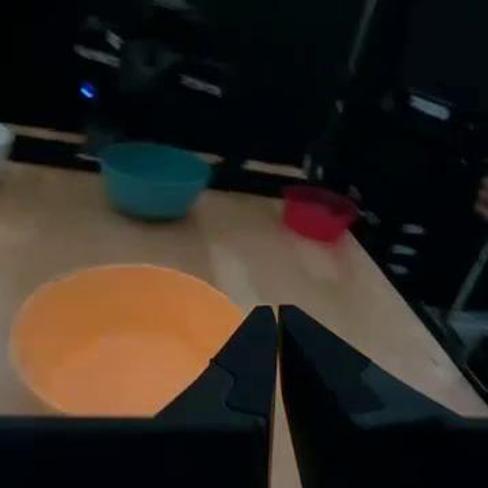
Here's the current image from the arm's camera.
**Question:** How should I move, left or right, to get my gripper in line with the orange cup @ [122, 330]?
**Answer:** left

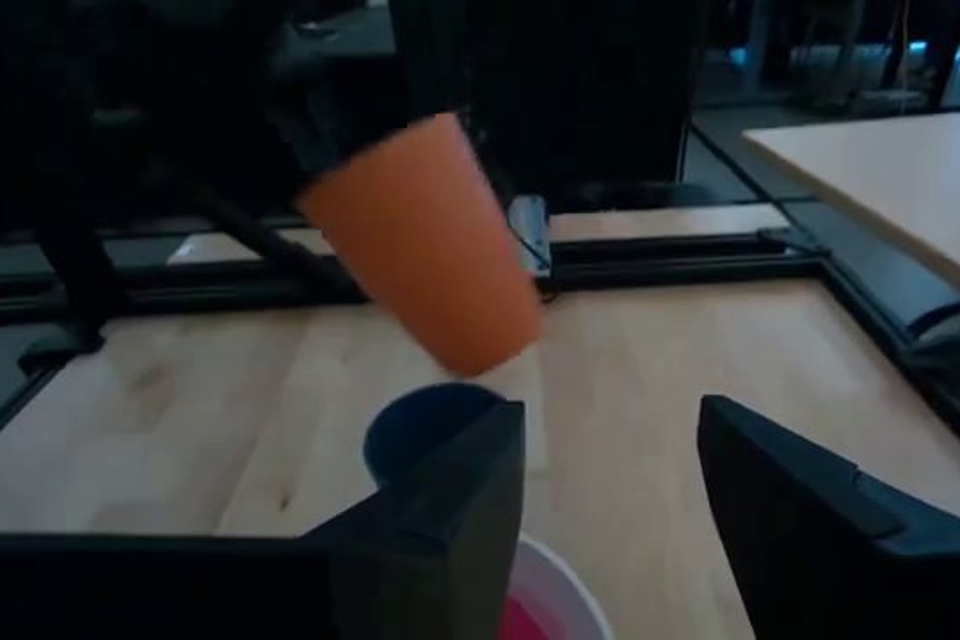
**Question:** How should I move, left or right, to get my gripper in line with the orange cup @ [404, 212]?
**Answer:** left

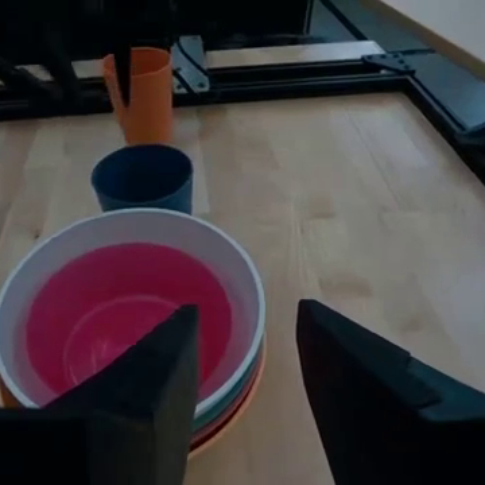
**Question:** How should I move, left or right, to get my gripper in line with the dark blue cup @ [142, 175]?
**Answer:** left

